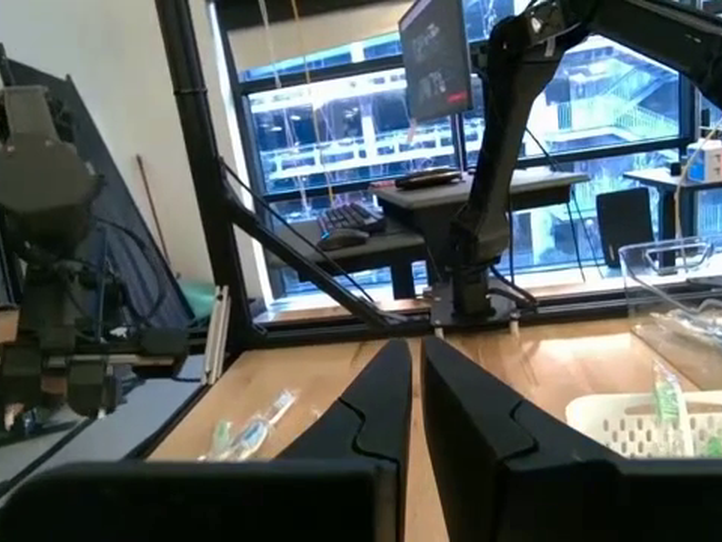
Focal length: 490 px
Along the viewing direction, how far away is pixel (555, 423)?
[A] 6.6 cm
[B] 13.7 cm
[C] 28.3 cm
A
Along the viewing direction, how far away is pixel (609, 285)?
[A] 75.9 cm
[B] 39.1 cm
A
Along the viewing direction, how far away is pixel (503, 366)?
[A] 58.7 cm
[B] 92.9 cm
A
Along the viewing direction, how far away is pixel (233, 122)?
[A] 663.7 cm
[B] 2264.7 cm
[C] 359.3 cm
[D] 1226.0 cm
C
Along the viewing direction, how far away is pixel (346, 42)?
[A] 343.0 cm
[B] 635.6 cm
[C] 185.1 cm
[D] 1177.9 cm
A
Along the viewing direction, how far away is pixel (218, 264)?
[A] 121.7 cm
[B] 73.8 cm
B
